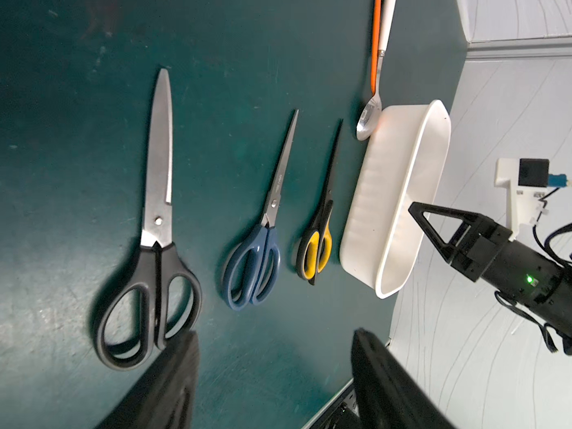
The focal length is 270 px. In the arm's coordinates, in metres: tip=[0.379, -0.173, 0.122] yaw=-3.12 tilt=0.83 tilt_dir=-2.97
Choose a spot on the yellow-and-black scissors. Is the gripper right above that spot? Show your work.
Yellow-and-black scissors: at (314, 251)
Where the gripper would land: (145, 239)
Error right in the picture: about 0.168 m
Error up in the picture: about -0.083 m
Picture right, in the arm's axes = (cos(yaw), sin(yaw)) = (cos(-3.12), sin(-3.12)) = (-1.000, -0.022)
Picture up, in the arm's axes = (-sin(yaw), cos(yaw)) = (0.022, -1.000)
Move = error right * picture right + error up * picture up = 0.168 * (-1.000, -0.022) + (-0.083) * (0.022, -1.000) = (-0.170, 0.079) m
Goal = tip + move = (0.379, -0.173) + (-0.170, 0.079) = (0.209, -0.094) m
Length of the move = sqrt((-0.170)^2 + 0.079^2) = 0.187 m
Lined up (within 0.02 m)? 0.187 >= 0.02, so no
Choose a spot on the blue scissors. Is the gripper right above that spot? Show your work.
Blue scissors: at (252, 288)
Where the gripper would land: (145, 239)
Error right in the picture: about 0.074 m
Error up in the picture: about -0.073 m
Picture right, in the arm's axes = (cos(yaw), sin(yaw)) = (cos(-3.12), sin(-3.12)) = (-1.000, -0.022)
Picture up, in the arm's axes = (-sin(yaw), cos(yaw)) = (0.022, -1.000)
Move = error right * picture right + error up * picture up = 0.074 * (-1.000, -0.022) + (-0.073) * (0.022, -1.000) = (-0.076, 0.071) m
Goal = tip + move = (0.379, -0.173) + (-0.076, 0.071) = (0.303, -0.102) m
Length of the move = sqrt((-0.076)^2 + 0.071^2) = 0.104 m
Lined up (within 0.02 m)? 0.104 >= 0.02, so no
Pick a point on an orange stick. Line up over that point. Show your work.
Orange stick: at (377, 4)
Where the gripper would land: (145, 239)
Error right in the picture: about 0.263 m
Error up in the picture: about 0.152 m
Picture right, in the arm's axes = (cos(yaw), sin(yaw)) = (cos(-3.12), sin(-3.12)) = (-1.000, -0.022)
Picture up, in the arm's axes = (-sin(yaw), cos(yaw)) = (0.022, -1.000)
Move = error right * picture right + error up * picture up = 0.263 * (-1.000, -0.022) + 0.152 * (0.022, -1.000) = (-0.260, -0.158) m
Goal = tip + move = (0.379, -0.173) + (-0.260, -0.158) = (0.119, -0.331) m
Length of the move = sqrt((-0.260)^2 + (-0.158)^2) = 0.304 m
Lined up to begin with (within 0.02 m)? 0.304 >= 0.02, so no
